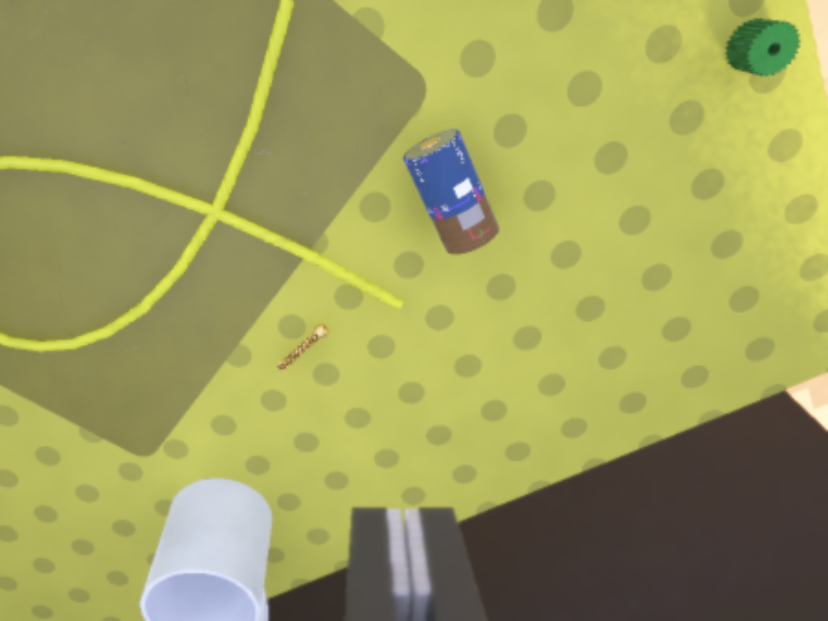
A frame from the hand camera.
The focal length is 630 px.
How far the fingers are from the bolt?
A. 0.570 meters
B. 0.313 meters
B. 0.313 meters

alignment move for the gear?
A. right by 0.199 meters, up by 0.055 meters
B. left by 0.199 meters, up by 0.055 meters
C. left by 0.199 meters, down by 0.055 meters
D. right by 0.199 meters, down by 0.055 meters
A. right by 0.199 meters, up by 0.055 meters

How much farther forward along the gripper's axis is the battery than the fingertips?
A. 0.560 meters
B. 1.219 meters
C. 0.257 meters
C. 0.257 meters

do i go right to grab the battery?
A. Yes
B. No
A. Yes

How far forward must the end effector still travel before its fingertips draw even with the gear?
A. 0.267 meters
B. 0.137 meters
A. 0.267 meters

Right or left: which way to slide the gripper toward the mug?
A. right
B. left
B. left

